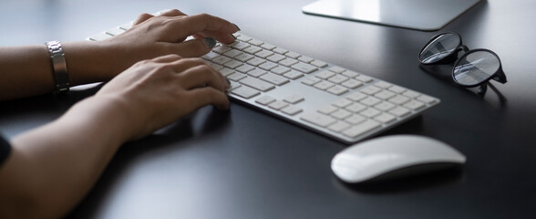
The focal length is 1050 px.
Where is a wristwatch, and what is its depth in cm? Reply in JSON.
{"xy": [58, 67], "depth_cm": 112.2}
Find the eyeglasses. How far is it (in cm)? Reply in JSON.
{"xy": [464, 65], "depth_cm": 109.6}
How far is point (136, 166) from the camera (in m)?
0.960
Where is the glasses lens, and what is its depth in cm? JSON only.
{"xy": [476, 67], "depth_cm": 108.5}
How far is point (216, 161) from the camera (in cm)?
96.4
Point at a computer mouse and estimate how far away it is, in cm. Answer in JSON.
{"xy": [394, 158], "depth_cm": 90.4}
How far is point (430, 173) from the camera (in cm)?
92.6
